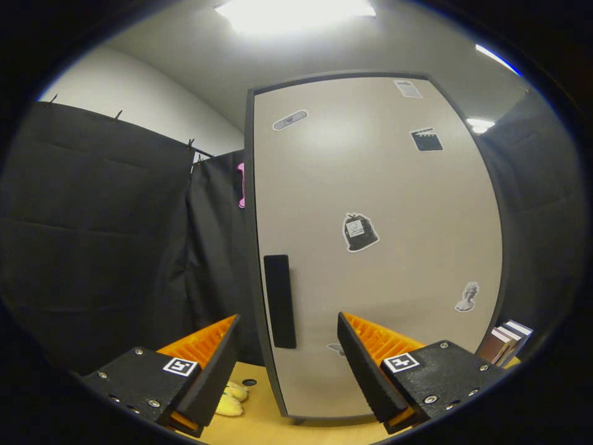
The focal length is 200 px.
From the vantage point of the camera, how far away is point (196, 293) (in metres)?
1.00

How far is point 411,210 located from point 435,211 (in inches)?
1.37

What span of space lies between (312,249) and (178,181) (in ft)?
4.19

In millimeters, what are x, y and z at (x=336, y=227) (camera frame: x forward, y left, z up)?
(242, -48, -6)

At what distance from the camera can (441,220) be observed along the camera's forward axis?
0.670 feet

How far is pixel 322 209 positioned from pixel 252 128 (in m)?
0.20

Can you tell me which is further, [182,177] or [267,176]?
[182,177]

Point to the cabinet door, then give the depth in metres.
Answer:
[374,247], 0.225 metres

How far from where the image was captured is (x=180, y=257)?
1.04 meters

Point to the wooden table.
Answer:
(269,426)

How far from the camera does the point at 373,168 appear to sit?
237 millimetres

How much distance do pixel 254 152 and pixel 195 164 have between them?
51.93 inches

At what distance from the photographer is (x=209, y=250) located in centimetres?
112.5

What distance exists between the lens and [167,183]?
107.3cm

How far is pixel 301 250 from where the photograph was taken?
9.83 inches

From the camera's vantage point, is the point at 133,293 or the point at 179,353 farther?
the point at 133,293

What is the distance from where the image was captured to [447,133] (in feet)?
0.68

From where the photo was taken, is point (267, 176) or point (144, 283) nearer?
point (267, 176)

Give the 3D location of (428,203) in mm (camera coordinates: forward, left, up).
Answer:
(212, -163, 28)
